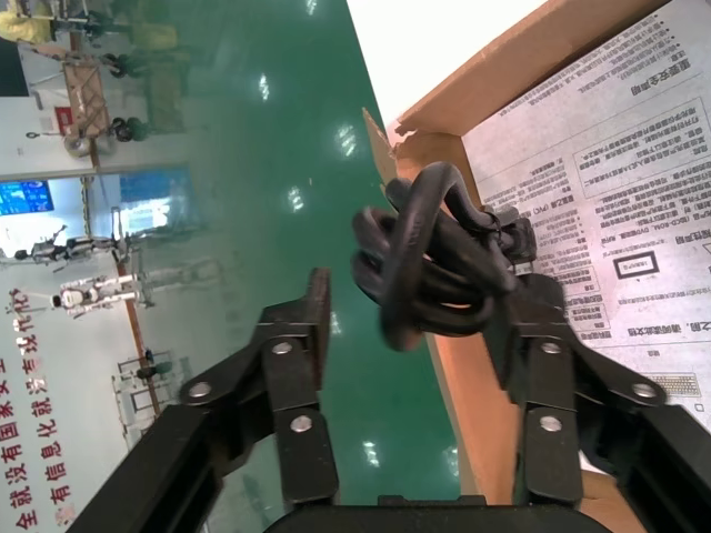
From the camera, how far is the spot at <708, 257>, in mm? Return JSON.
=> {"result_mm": 191}
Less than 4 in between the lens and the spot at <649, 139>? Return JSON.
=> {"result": false}
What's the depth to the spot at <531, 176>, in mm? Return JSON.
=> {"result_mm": 255}
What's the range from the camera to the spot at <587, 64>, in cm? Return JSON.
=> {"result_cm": 21.8}
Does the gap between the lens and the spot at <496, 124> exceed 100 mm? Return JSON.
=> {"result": true}
